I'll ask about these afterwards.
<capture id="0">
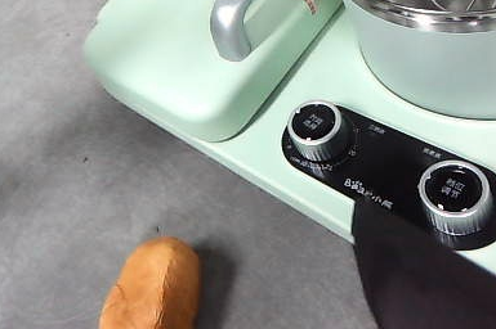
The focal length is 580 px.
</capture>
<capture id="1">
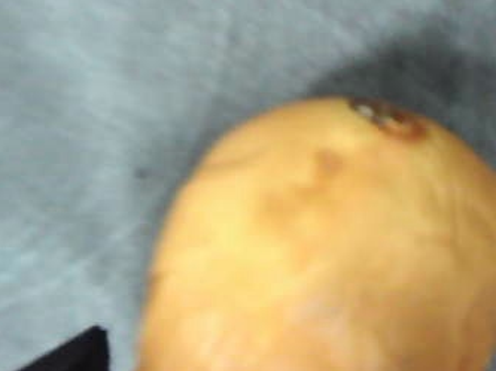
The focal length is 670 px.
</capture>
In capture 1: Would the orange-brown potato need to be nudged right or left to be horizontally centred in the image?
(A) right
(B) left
B
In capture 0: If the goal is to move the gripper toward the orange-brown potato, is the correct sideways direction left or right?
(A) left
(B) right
A
